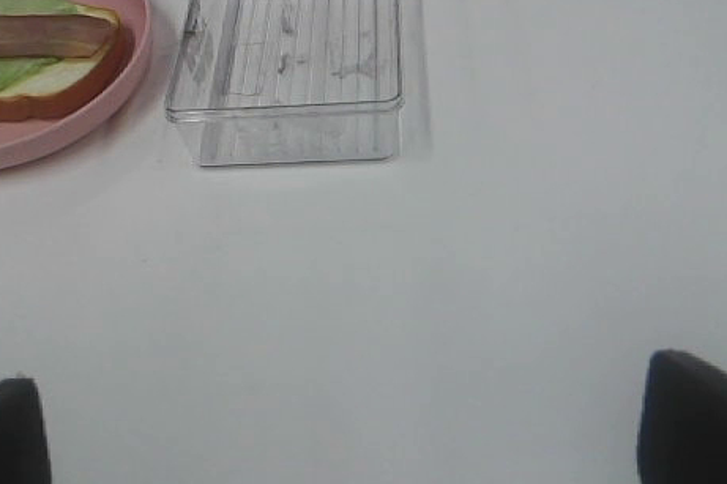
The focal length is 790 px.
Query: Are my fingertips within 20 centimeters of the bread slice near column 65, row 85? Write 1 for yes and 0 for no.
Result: 0
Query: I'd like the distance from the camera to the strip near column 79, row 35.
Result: 51 centimeters.
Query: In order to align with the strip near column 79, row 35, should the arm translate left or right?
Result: That's left.
